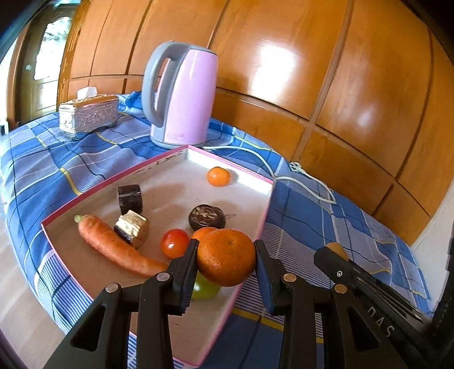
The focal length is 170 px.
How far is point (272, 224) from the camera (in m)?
0.26
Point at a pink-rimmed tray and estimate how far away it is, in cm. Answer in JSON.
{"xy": [266, 204], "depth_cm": 24.3}
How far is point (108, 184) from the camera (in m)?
0.18
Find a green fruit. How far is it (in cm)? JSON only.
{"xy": [205, 289], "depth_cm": 12.5}
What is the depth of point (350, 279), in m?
0.08
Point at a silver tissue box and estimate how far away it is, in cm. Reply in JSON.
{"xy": [87, 116], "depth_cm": 30.9}
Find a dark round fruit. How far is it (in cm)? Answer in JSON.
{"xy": [206, 217], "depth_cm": 19.6}
